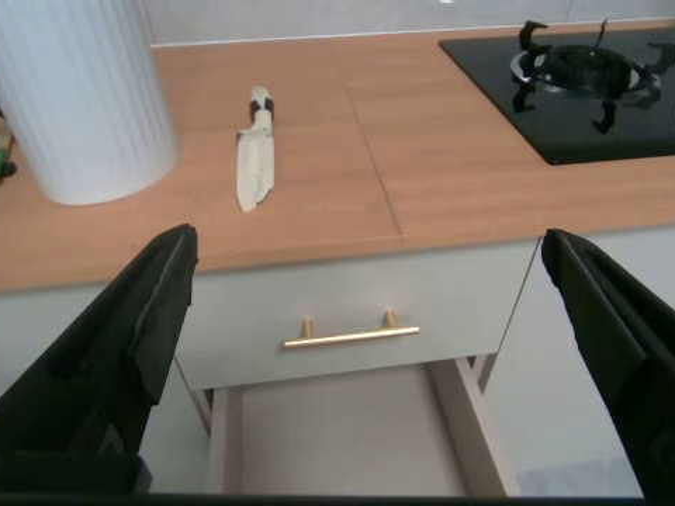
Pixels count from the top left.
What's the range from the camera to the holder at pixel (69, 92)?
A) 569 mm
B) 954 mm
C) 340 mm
C
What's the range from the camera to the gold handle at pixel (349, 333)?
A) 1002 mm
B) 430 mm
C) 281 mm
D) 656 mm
B
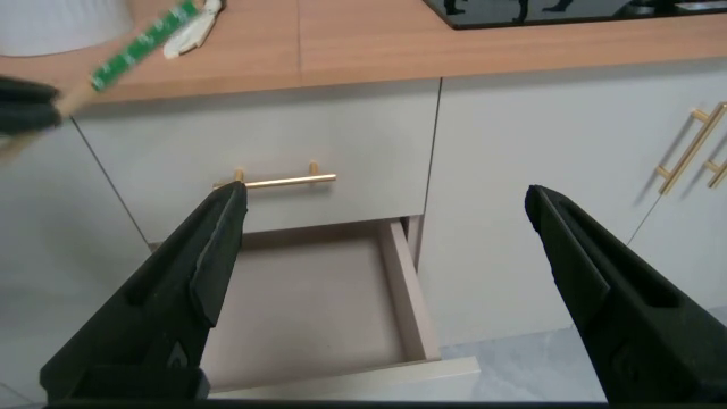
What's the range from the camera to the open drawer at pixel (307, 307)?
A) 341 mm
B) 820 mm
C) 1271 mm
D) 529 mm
D
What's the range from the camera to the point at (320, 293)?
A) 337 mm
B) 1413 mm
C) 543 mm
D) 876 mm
C
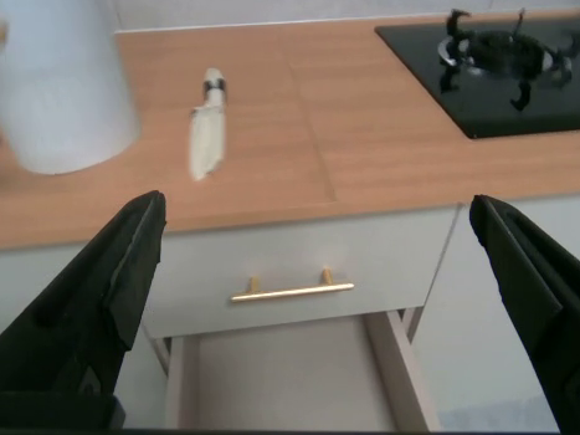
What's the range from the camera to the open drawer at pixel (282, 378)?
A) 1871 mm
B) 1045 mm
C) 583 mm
C
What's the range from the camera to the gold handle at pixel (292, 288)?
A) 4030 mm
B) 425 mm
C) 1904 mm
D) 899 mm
B
